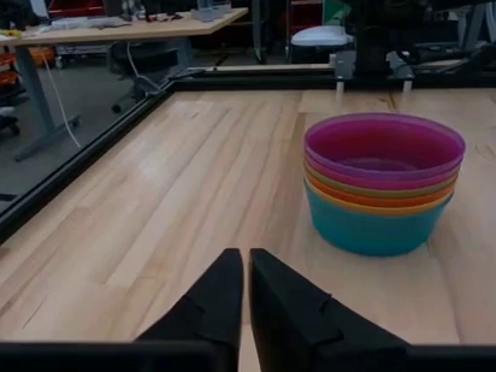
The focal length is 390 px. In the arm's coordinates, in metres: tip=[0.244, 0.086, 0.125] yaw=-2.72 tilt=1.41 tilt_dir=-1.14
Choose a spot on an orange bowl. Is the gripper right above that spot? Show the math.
Orange bowl: at (340, 194)
Going straight down, the gripper lands: below the picture
Offset right in the picture ≈ 0.075 m
Offset up in the picture ≈ 0.172 m
Picture right, in the arm's axes = (cos(yaw), sin(yaw)) = (cos(-2.72), sin(-2.72)) = (-0.912, -0.409)
Picture up, in the arm's axes = (-sin(yaw), cos(yaw)) = (0.409, -0.912)
Move = offset right × picture right + offset up × picture up = 0.075 × (-0.912, -0.409) + 0.172 × (0.409, -0.912) = (0.002, -0.188) m
Target = tip + move = (0.244, 0.086) + (0.002, -0.188) = (0.246, -0.102) m
Distance to move = √(0.002² + (-0.188)²) = 0.188 m
Lined up (within 0.02 m)? 0.188 ≥ 0.02, so no
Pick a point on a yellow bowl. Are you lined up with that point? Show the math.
Yellow bowl: at (377, 211)
Going straight down, the gripper lands: below the picture
Offset right in the picture ≈ 0.099 m
Offset up in the picture ≈ 0.158 m
Picture right, in the arm's axes = (cos(yaw), sin(yaw)) = (cos(-2.72), sin(-2.72)) = (-0.912, -0.409)
Picture up, in the arm's axes = (-sin(yaw), cos(yaw)) = (0.409, -0.912)
Move = offset right × picture right + offset up × picture up = 0.099 × (-0.912, -0.409) + 0.158 × (0.409, -0.912) = (-0.026, -0.185) m
Target = tip + move = (0.244, 0.086) + (-0.026, -0.185) = (0.218, -0.099) m
Distance to move = √((-0.026)² + (-0.185)²) = 0.187 m
Lined up (within 0.02 m)? 0.187 ≥ 0.02, so no
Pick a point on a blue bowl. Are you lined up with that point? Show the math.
Blue bowl: at (372, 235)
Going straight down, the gripper lands: below the picture
Offset right in the picture ≈ 0.100 m
Offset up in the picture ≈ 0.164 m
Picture right, in the arm's axes = (cos(yaw), sin(yaw)) = (cos(-2.72), sin(-2.72)) = (-0.912, -0.409)
Picture up, in the arm's axes = (-sin(yaw), cos(yaw)) = (0.409, -0.912)
Move = offset right × picture right + offset up × picture up = 0.100 × (-0.912, -0.409) + 0.164 × (0.409, -0.912) = (-0.024, -0.190) m
Target = tip + move = (0.244, 0.086) + (-0.024, -0.190) = (0.220, -0.104) m
Distance to move = √((-0.024)² + (-0.190)²) = 0.192 m
Lined up (within 0.02 m)? 0.192 ≥ 0.02, so no
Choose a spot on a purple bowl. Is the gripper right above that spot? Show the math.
Purple bowl: at (383, 146)
Going straight down, the gripper lands: below the picture
Offset right in the picture ≈ 0.136 m
Offset up in the picture ≈ 0.250 m
Picture right, in the arm's axes = (cos(yaw), sin(yaw)) = (cos(-2.72), sin(-2.72)) = (-0.912, -0.409)
Picture up, in the arm's axes = (-sin(yaw), cos(yaw)) = (0.409, -0.912)
Move = offset right × picture right + offset up × picture up = 0.136 × (-0.912, -0.409) + 0.250 × (0.409, -0.912) = (-0.022, -0.284) m
Target = tip + move = (0.244, 0.086) + (-0.022, -0.284) = (0.222, -0.198) m
Distance to move = √((-0.022)² + (-0.284)²) = 0.285 m
Lined up (within 0.02 m)? 0.285 ≥ 0.02, so no
